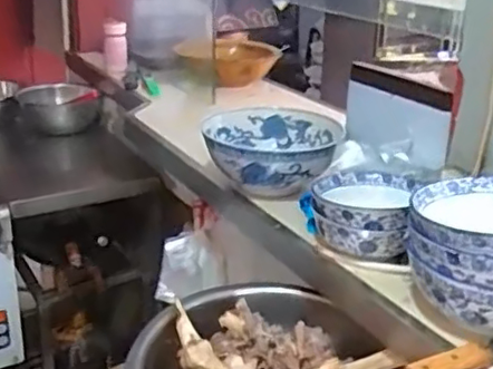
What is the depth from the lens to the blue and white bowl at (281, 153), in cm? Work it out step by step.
Edges: (202, 137), (344, 137)
True size across the line of sight ~ 24.7 cm
Size in pixels = 344 - 202 = 142 px
Focal length ~ 670 px
Distance = focal length * true size / size in pixels = 670 * 24.7 / 142 = 116.5 cm
